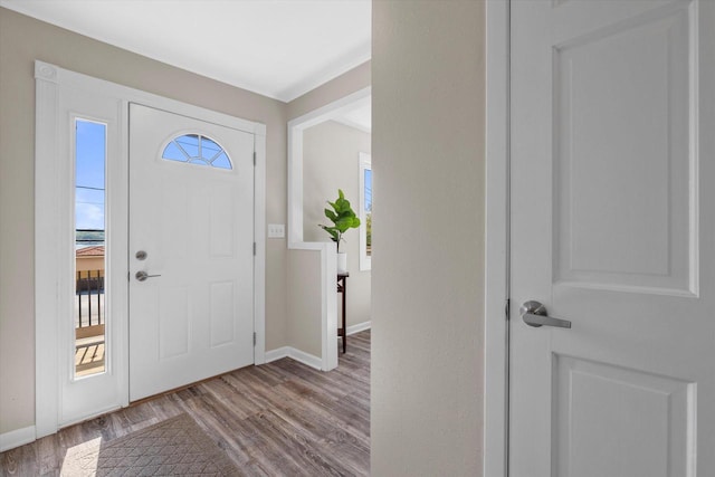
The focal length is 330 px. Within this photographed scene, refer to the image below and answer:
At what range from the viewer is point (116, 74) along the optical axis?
2.21 m

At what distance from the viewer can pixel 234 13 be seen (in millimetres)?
1947

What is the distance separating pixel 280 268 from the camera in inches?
123

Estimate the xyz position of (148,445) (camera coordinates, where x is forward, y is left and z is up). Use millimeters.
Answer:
(1811, 1158, -1143)

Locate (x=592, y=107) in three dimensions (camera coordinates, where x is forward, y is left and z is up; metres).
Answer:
(0.83, -0.60, 0.33)

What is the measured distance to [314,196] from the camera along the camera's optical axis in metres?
3.46

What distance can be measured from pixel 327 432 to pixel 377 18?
213 cm

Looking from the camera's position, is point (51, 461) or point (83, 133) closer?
point (51, 461)

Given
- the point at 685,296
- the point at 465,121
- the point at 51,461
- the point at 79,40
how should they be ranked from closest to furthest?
1. the point at 685,296
2. the point at 465,121
3. the point at 51,461
4. the point at 79,40

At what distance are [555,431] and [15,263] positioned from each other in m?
2.66

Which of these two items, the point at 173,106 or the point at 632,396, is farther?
the point at 173,106

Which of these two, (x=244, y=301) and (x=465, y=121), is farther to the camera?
(x=244, y=301)

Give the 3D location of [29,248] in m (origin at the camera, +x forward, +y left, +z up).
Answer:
(1.88, 1.88, -0.06)

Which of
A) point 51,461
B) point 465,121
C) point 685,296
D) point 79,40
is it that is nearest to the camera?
point 685,296

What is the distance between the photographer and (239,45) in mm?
2273

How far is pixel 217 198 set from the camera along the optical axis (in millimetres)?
2670

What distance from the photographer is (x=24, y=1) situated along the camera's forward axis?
1818 mm

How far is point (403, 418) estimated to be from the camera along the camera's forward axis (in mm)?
1223

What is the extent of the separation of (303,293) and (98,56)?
7.34 feet

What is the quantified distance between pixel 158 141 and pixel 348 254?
220 cm

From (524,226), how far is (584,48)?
0.48 meters

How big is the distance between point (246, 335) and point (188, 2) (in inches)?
94.6

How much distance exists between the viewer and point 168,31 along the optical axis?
83.2 inches
